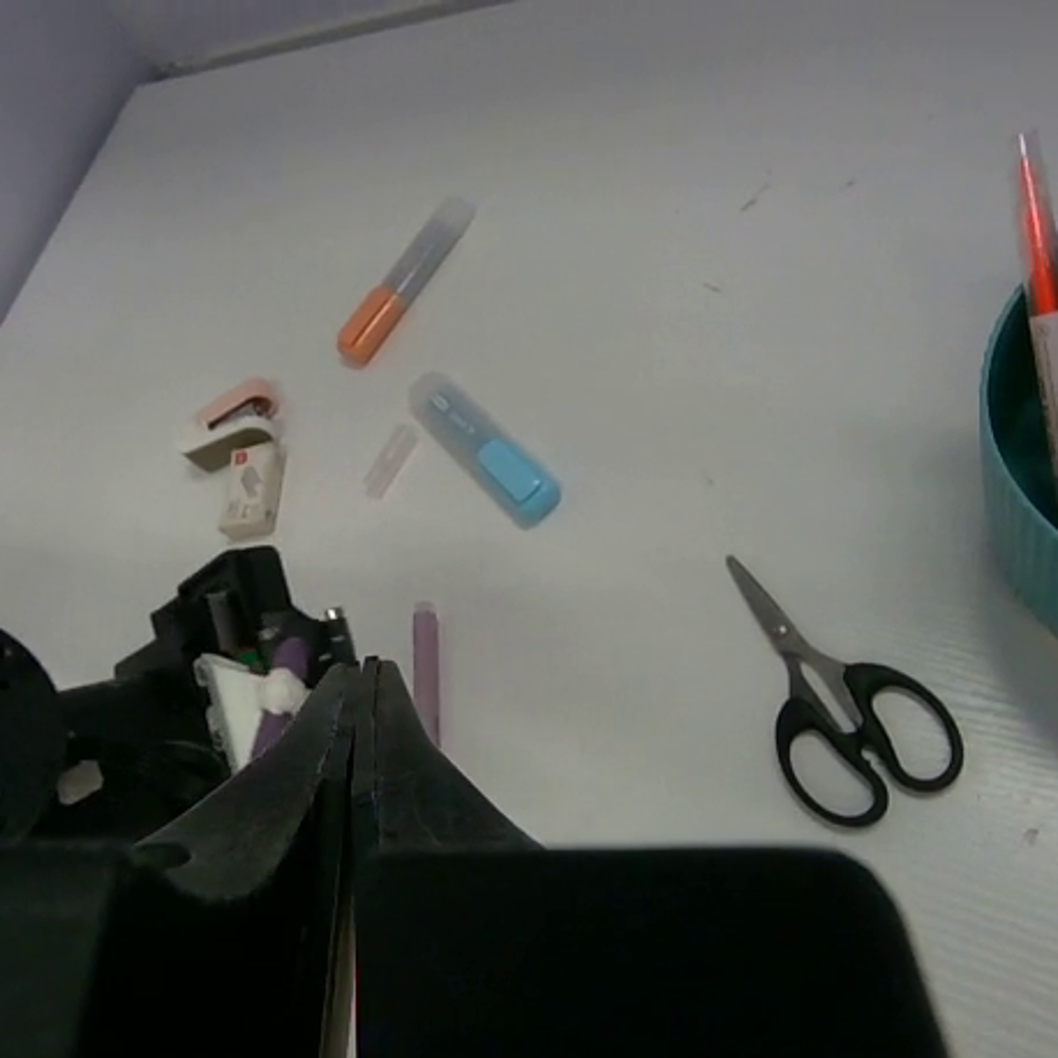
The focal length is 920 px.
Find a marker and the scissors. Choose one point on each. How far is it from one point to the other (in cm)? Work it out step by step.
Marker: pixel (384, 306), depth ≈ 53.4 cm
Scissors: pixel (858, 682), depth ≈ 33.0 cm
Gap in the image plane ≈ 26.1 cm
Depth gap = 53.4 − 33.0 = 20.4 cm
Straight-line distance = √(gap in the image plane² + depth gap²) = √(26.1² + 20.4²) = 33.1 cm
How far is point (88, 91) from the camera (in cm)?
86.3
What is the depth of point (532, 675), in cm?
40.5
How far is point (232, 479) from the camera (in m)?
0.540
